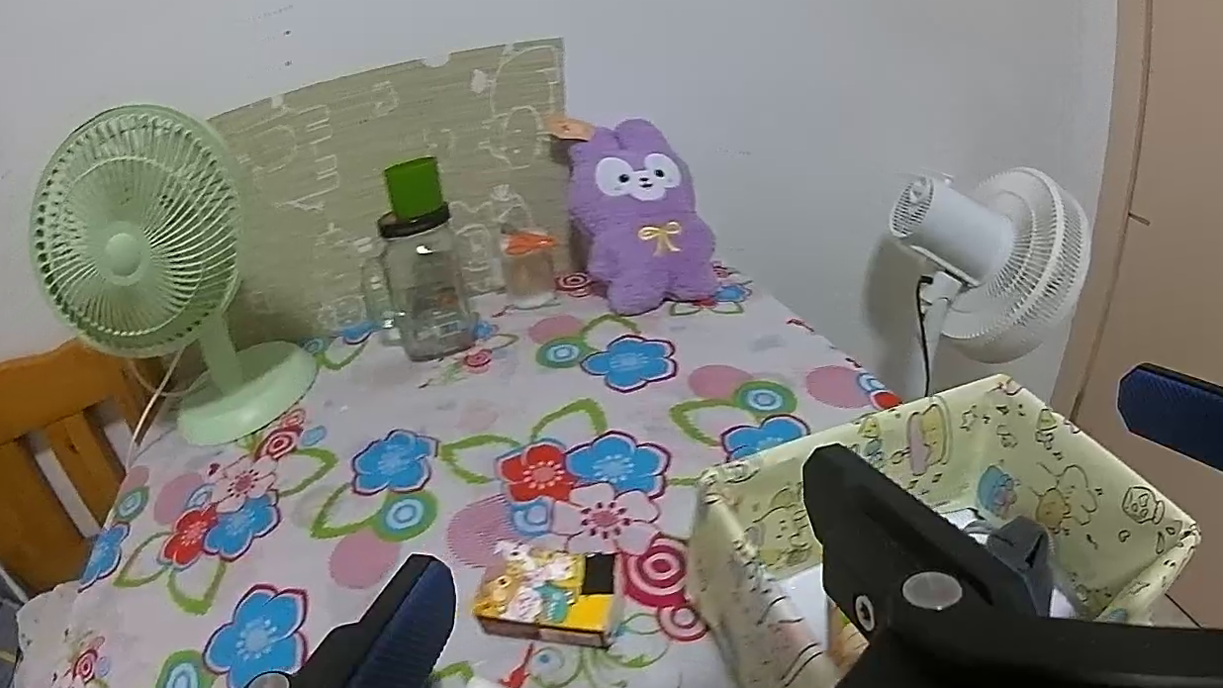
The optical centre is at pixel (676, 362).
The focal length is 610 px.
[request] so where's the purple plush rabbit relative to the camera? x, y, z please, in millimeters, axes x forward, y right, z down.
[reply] (595, -37, -144)
